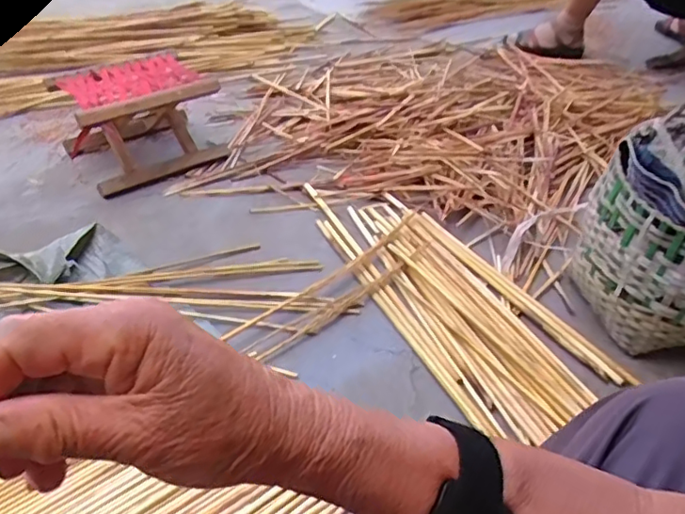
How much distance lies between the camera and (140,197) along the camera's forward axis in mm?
1161

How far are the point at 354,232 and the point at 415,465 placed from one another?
87.1 centimetres

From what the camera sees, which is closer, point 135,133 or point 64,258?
point 64,258

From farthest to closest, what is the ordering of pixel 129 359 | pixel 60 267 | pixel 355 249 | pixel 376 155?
pixel 376 155 → pixel 355 249 → pixel 60 267 → pixel 129 359

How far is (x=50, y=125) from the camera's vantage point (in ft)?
4.568

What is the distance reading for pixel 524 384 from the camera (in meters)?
0.800

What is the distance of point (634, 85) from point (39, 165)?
1608mm

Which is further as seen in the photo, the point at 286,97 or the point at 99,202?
the point at 286,97

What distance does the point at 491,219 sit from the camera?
107.2 centimetres

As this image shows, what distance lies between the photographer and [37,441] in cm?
18.0

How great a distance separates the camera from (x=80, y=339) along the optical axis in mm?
185

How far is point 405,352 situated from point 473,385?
0.110 m

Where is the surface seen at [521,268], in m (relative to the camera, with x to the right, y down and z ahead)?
(0.314, 0.021, 1.017)

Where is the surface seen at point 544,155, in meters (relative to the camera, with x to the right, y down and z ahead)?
(0.438, -0.219, 1.259)

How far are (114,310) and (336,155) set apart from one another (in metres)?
1.111

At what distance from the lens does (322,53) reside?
175.0 cm

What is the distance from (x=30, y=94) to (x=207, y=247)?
771 mm

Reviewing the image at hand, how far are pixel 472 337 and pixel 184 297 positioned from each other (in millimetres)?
457

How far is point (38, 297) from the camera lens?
906 millimetres

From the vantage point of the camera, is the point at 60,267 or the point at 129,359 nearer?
the point at 129,359

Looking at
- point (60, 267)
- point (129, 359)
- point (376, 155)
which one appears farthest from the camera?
point (376, 155)

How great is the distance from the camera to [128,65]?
1.238 meters

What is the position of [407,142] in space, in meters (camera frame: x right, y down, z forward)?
(0.142, -0.248, 1.258)
